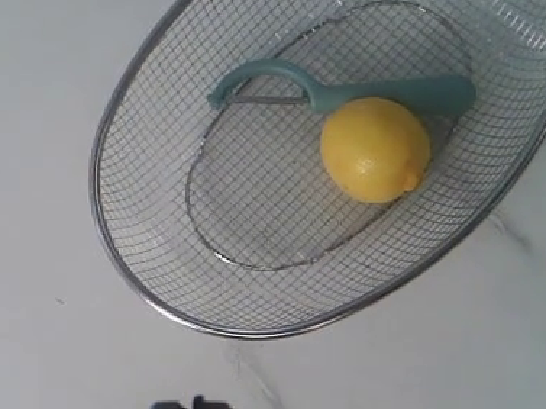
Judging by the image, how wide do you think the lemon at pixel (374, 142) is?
58 millimetres
